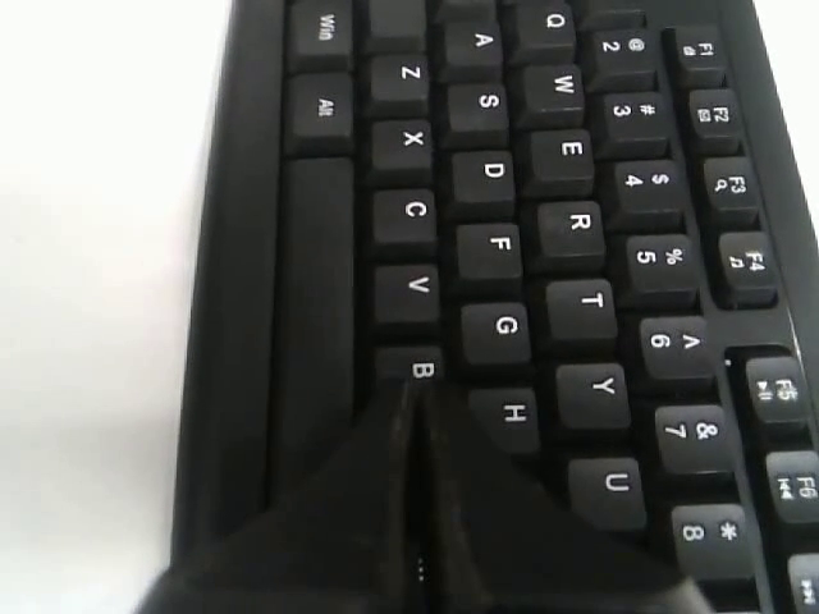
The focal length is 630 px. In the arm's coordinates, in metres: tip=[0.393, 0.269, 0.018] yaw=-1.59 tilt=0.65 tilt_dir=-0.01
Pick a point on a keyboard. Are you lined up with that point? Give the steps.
Keyboard: at (532, 204)
Spot straight below the gripper: (415, 459)
Offset right in the image ≈ 0.027 m
Offset up in the image ≈ 0.059 m
Image right, in the arm's axes = (cos(yaw), sin(yaw)) = (cos(-1.59), sin(-1.59)) = (-0.019, -1.000)
Image up, in the arm's axes = (-sin(yaw), cos(yaw)) = (1.000, -0.019)
Move = offset right × image right + offset up × image up = 0.027 × (-0.019, -1.000) + 0.059 × (1.000, -0.019) = (0.058, -0.028) m
Target = tip + move = (0.393, 0.269) + (0.058, -0.028) = (0.451, 0.241) m
Distance to move = √(0.058² + (-0.028)²) = 0.064 m
Lined up (within 0.02 m)? 0.064 ≥ 0.02, so no
